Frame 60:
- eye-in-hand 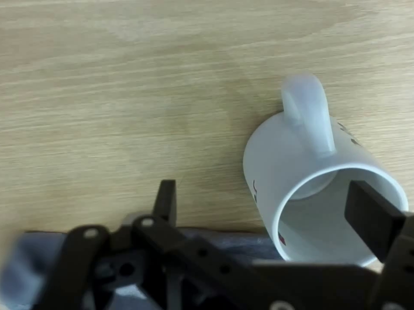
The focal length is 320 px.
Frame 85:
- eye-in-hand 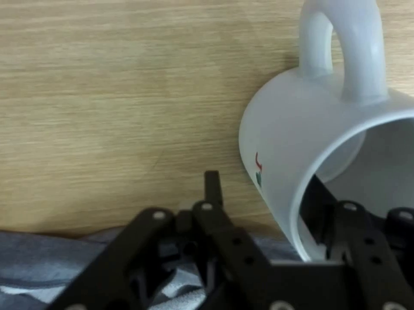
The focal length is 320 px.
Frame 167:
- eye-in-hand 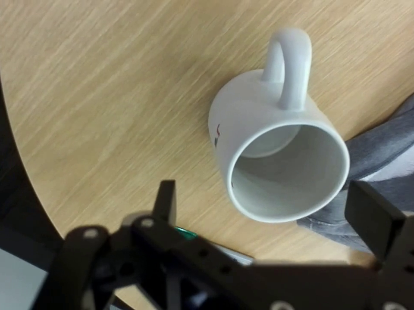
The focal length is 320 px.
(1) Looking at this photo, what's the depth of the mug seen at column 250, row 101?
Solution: I'd say 230 millimetres.
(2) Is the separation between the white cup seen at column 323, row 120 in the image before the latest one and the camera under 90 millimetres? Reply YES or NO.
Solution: NO
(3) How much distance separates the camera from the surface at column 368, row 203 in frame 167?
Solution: It's about 140 millimetres away.
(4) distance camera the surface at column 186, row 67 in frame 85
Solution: Somewhere near 208 millimetres.
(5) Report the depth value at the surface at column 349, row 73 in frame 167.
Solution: Approximately 297 millimetres.
